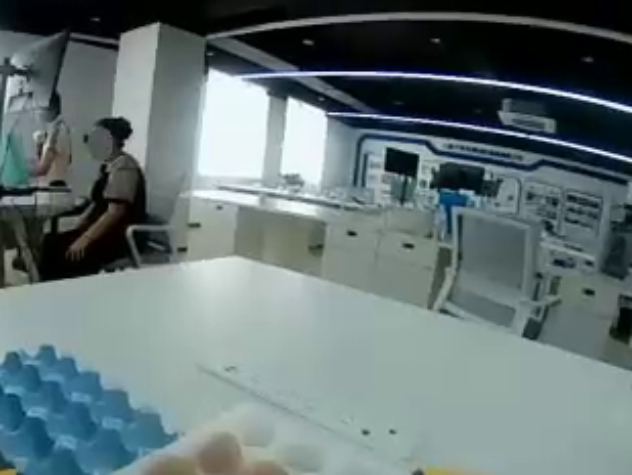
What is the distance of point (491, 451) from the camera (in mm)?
421

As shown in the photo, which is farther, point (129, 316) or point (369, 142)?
point (369, 142)

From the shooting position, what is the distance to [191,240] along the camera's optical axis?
3580mm

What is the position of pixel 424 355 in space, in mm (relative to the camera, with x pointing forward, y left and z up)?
(698, -191, -194)

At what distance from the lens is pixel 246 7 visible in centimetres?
382.3

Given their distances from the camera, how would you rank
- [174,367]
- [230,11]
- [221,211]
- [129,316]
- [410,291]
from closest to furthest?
[174,367], [129,316], [410,291], [221,211], [230,11]

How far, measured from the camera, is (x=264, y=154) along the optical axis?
257.02 inches

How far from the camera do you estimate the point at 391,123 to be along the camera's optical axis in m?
7.195

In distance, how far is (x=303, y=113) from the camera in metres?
6.553

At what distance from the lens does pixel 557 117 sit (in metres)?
5.705

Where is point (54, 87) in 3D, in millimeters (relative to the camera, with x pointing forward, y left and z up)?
(1460, 1043, 659)

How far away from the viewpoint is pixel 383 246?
8.919ft

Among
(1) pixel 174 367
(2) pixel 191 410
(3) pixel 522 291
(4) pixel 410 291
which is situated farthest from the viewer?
(4) pixel 410 291

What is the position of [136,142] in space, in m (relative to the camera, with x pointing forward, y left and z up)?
(4.092, 1.821, 1.022)

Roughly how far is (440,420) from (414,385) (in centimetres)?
9.2

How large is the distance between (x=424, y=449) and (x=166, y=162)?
14.495ft

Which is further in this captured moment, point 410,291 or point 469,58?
point 469,58

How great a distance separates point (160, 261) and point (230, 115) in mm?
4243

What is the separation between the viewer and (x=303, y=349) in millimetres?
646

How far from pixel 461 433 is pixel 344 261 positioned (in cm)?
239.7

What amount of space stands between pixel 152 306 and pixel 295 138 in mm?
5996

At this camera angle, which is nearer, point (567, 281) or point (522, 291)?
point (522, 291)

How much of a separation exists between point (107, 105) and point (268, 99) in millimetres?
2555
